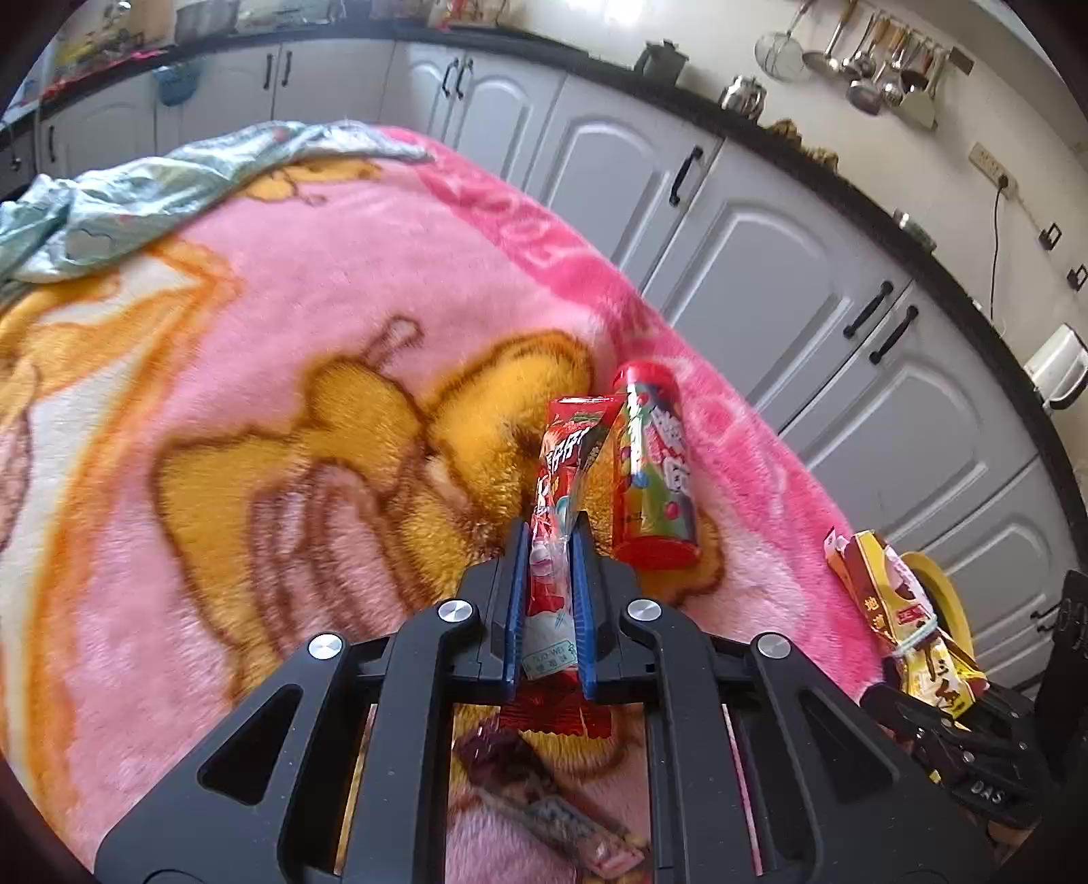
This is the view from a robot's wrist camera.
Depth of the red can @ (655, 532) from the viewer?
13.5 cm

Depth of the pink blanket @ (270, 431) from the viewer?
13.5 cm

What would you say the width of the red can @ (655, 532) is?
2.9 cm

